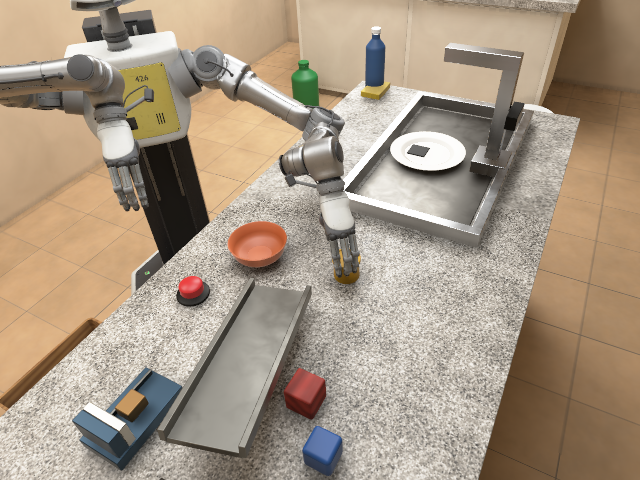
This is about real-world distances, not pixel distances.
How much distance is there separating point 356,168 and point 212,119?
98.14 inches

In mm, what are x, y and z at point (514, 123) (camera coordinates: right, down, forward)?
(532, -319, 1305)

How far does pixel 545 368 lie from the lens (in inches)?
75.31

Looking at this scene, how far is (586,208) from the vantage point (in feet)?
8.688

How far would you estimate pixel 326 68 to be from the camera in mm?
3707

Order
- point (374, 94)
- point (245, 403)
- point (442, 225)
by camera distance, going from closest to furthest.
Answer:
point (245, 403), point (442, 225), point (374, 94)

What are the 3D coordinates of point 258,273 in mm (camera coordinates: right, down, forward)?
(-154, 84, 1192)

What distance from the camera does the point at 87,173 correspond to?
10.348 feet

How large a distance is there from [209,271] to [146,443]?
0.443m

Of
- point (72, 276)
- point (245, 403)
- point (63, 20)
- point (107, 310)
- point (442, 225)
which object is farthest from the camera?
point (63, 20)

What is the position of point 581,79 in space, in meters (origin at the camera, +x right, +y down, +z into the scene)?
(2.066, -1.268, 3.766)

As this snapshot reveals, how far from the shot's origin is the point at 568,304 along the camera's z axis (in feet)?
7.054

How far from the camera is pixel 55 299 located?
2318mm

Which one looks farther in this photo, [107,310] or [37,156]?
[37,156]

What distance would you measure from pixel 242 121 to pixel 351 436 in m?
3.070

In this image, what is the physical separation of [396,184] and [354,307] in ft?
1.626

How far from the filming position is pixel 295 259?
4.014ft

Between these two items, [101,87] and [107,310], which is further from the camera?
[107,310]

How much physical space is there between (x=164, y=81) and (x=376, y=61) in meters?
0.847

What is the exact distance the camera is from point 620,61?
3568 mm

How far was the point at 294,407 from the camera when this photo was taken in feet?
2.934

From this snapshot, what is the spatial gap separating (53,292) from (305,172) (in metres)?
1.852

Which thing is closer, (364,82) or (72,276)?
(364,82)
